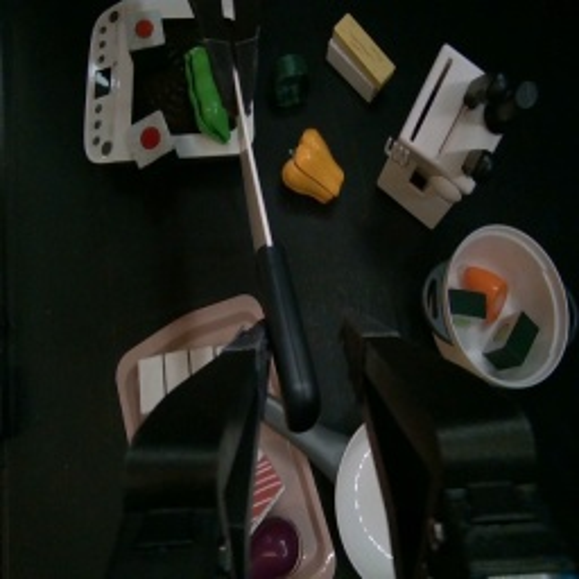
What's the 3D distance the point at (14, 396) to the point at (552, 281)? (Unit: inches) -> It comes to 21.1 in.
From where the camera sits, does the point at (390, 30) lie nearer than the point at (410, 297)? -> no
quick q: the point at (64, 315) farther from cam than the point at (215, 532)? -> yes
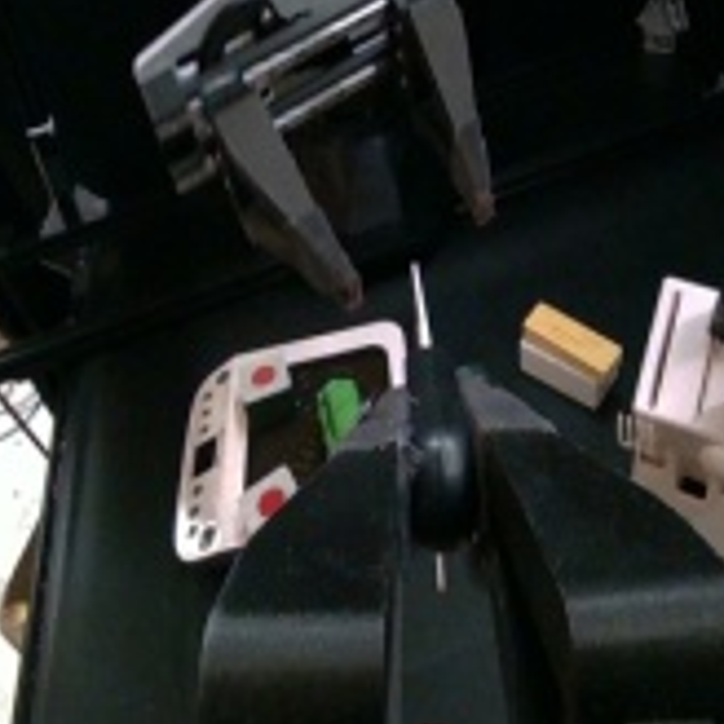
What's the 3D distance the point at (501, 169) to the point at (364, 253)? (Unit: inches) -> It comes to 6.7 in.
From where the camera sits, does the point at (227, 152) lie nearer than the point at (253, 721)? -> no
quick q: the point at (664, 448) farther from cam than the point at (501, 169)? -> no
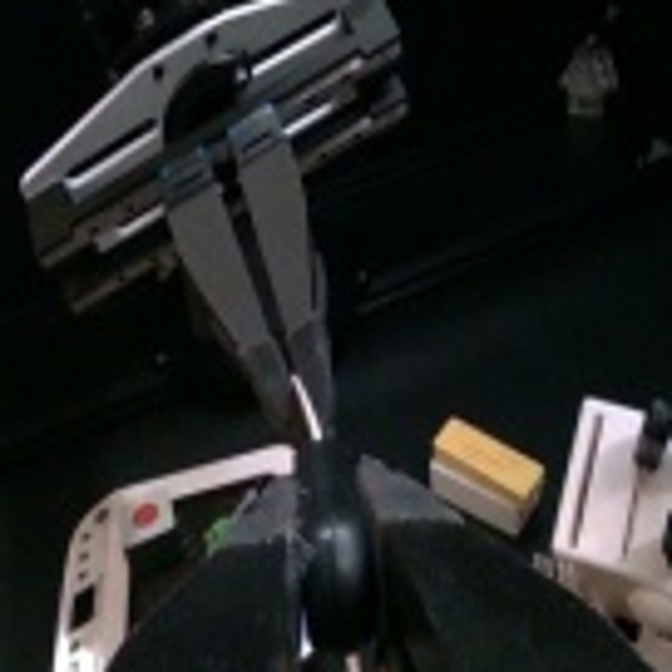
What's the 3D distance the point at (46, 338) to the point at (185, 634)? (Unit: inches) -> It comes to 30.4 in.
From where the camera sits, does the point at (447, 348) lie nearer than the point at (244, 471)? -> no
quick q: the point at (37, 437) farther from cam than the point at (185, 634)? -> yes
